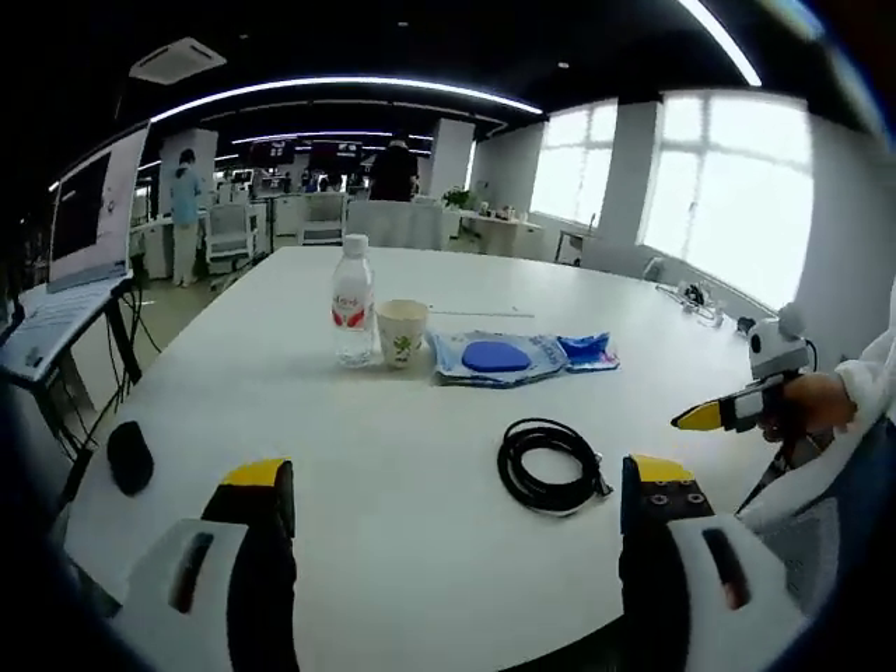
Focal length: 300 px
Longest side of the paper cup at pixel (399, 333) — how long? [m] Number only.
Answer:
0.096
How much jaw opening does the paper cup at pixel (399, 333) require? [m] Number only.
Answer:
0.059
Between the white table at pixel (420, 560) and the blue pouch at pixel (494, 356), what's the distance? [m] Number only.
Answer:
0.317
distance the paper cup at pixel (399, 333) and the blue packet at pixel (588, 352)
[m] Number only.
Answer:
0.341
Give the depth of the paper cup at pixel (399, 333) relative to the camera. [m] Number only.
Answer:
0.372
